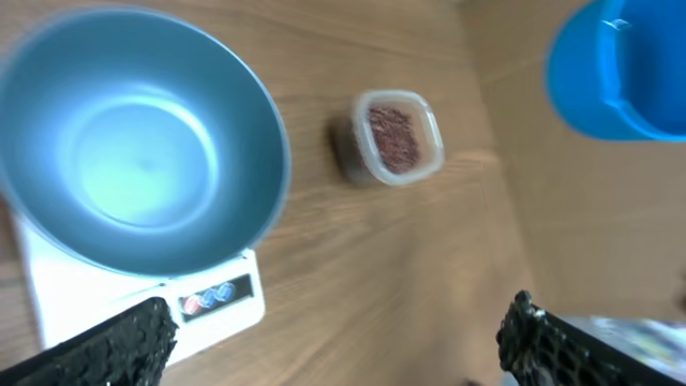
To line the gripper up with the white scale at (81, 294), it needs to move 175 mm left.
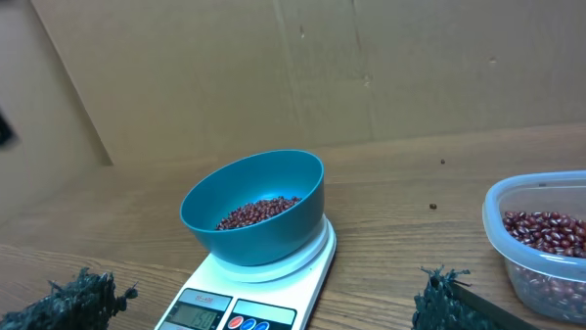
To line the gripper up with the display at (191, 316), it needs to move 83 mm left.
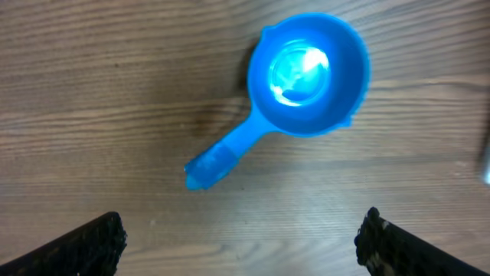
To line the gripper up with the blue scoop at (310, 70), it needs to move 58 mm right.
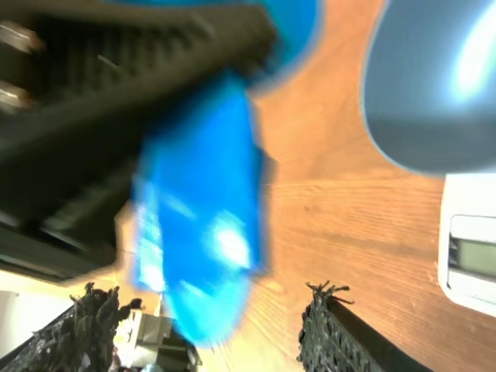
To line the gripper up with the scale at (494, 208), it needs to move 177 mm right.
